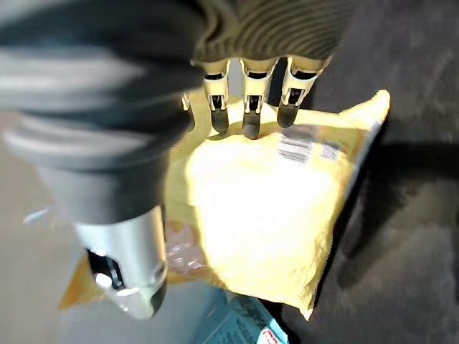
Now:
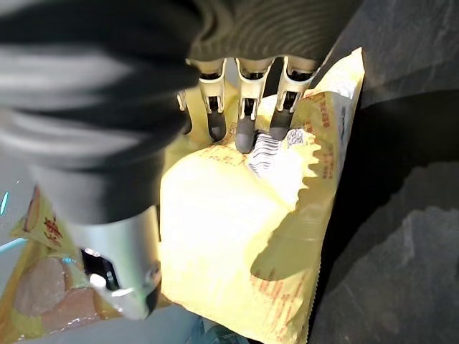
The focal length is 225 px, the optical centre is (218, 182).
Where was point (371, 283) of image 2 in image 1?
[371, 263]
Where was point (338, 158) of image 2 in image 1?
[353, 176]
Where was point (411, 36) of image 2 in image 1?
[410, 95]
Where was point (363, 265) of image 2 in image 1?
[366, 251]
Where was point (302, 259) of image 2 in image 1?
[324, 245]
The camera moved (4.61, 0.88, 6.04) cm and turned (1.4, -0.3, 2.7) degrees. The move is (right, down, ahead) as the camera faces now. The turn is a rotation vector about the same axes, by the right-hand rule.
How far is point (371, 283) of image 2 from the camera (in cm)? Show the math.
Same point in image 1: (371, 263)
Lens distortion: small
With the camera's turn undone = (371, 263) rotated by (-1.4, 0.3, -2.7) degrees = (378, 262)
Shift in y = 262 − 283 = -21 px
Pixels from centre = 262 − 182 = 80 px
Depth = (focal length × move down − pixels from centre × move ahead) ÷ shift = (225 × 0.88 − 80 × 6.04) ÷ (-21) = (198 − 483.2) ÷ (-21) = -285.2 ÷ (-21) = 13.6 cm
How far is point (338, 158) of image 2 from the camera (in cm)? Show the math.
Same point in image 1: (353, 176)
Lens distortion: small
With the camera's turn undone = (353, 176) rotated by (-1.4, 0.3, -2.7) degrees = (354, 175)
Shift in y = 175 − 158 = 17 px
Pixels from centre = 175 − 182 = -7 px
Depth = (focal length × move down − pixels from centre × move ahead) ÷ shift = (225 × 0.88 − (-7) × 6.04) ÷ 17 = (198 − (-42.28)) ÷ 17 = 240.28 ÷ 17 = 14.1 cm
